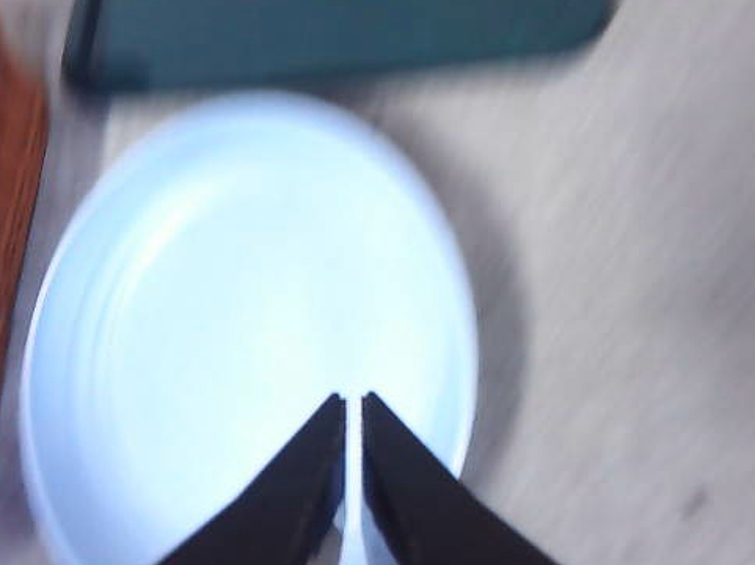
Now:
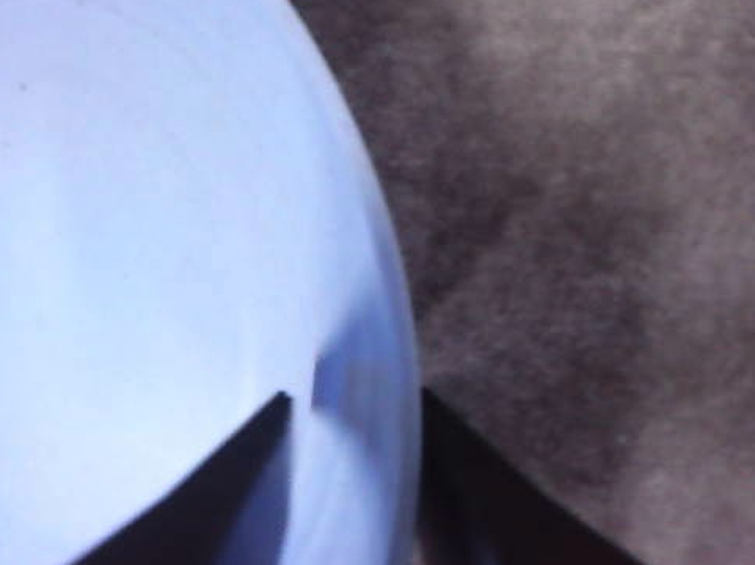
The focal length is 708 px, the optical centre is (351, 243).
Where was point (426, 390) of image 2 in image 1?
on the gripper
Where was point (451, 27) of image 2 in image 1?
[479, 189]
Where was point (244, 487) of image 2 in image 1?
on the gripper
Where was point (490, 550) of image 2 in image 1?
on the gripper
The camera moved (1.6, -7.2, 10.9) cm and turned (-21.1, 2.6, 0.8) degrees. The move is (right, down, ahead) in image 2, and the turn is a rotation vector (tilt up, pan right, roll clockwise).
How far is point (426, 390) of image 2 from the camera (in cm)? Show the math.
Same point in image 1: it moves with the camera, so can't triangulate
Depth by eye ≈ 12.2 cm
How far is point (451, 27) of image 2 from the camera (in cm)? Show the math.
Same point in image 1: (479, 189)
Lens distortion: small
Corrected for the turn = (479, 189) rotated by (21.1, -2.6, -0.8) degrees = (454, -94)
Parallax in y = -94 - 27 = -121 px
Pixels from centre = -94 - 243 = -337 px
Depth = (focal length * move down - pixels from centre * move ahead) / parallax = (708 * (-7.2) - (-337) * 10.9) / (-121) = (-5097.6 - (-3673.3)) / (-121) = -1424.3 / (-121) = 11.8 cm
